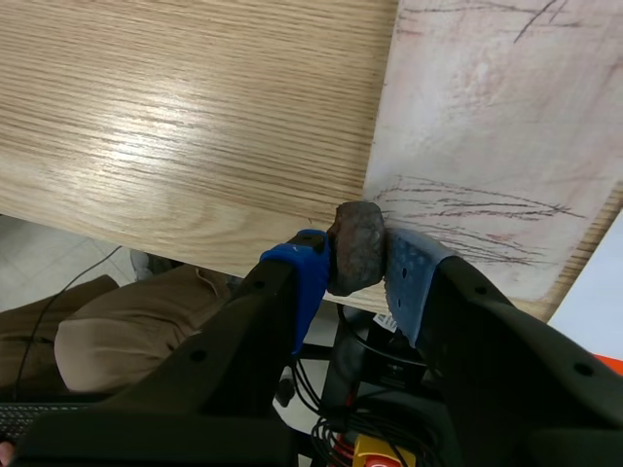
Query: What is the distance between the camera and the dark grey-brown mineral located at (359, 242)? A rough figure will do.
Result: 14 cm
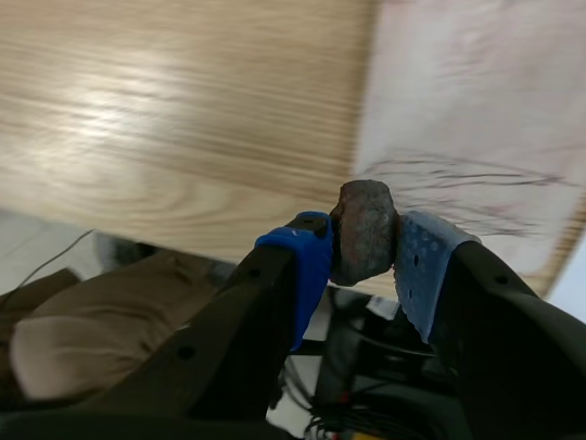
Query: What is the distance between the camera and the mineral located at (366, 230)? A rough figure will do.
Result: 14 cm
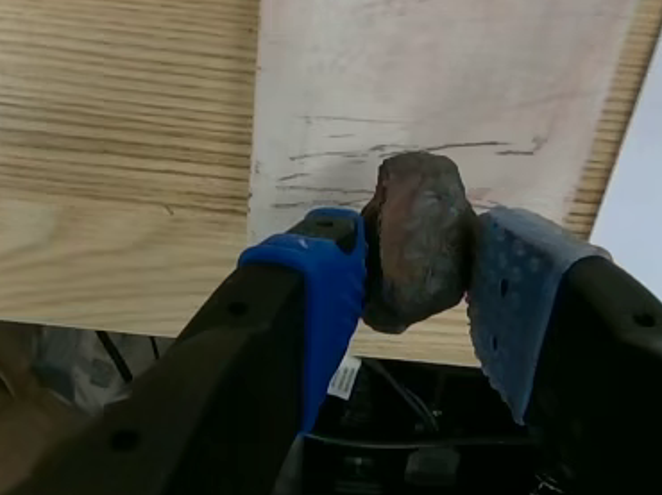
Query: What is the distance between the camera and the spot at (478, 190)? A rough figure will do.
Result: 14 cm
